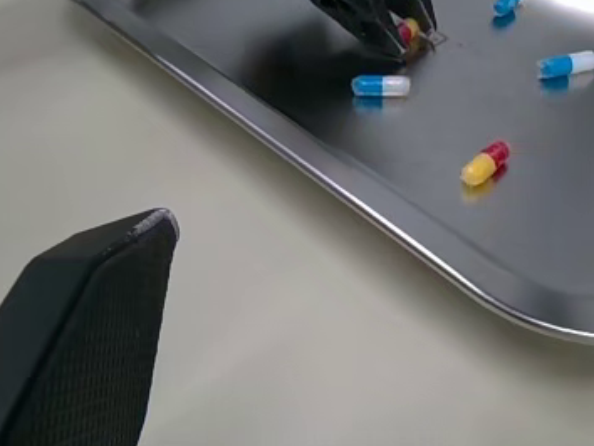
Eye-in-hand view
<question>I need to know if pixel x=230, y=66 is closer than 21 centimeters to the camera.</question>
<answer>no</answer>
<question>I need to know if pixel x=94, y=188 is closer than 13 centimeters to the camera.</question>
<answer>no</answer>
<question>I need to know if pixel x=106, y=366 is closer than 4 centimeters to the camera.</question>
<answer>no</answer>
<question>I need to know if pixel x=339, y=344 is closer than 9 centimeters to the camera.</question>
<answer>no</answer>
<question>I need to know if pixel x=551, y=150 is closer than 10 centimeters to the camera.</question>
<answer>no</answer>
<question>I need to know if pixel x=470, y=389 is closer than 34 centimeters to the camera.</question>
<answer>yes</answer>
